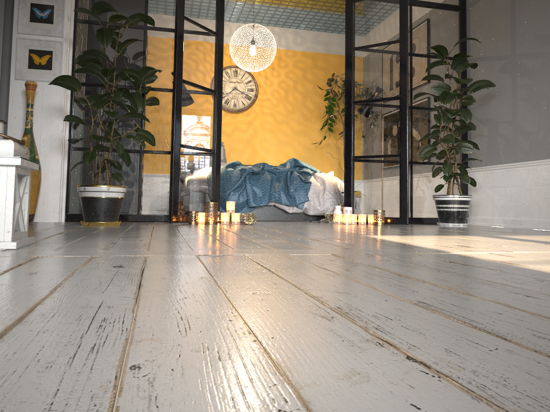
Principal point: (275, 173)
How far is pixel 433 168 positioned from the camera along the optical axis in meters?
4.72

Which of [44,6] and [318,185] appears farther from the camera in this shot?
[318,185]

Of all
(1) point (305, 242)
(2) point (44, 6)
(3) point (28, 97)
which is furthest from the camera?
(2) point (44, 6)

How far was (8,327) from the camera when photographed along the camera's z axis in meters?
0.64

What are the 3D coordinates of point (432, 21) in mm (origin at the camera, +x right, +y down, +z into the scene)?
(1688, -1634, 5107)

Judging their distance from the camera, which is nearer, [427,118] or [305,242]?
[305,242]

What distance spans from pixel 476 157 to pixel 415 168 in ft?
2.11

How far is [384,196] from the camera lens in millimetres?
4547

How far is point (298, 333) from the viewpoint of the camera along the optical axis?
630 mm

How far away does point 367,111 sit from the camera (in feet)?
15.4

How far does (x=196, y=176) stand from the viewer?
164 inches

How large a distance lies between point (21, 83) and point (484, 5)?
449 centimetres

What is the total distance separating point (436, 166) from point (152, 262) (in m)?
4.21

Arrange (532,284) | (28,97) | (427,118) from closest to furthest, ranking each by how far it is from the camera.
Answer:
1. (532,284)
2. (28,97)
3. (427,118)

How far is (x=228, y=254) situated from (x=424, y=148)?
130 inches

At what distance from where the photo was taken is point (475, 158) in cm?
497

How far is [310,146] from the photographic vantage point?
24.6 feet

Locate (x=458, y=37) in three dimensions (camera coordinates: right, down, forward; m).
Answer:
(2.00, -1.48, 5.17)

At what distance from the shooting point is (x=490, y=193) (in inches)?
186

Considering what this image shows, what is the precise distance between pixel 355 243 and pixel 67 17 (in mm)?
3317

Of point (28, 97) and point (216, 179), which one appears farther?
point (216, 179)

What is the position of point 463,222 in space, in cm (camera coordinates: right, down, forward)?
(177, 46, 447)

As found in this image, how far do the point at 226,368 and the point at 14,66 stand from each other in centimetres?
421
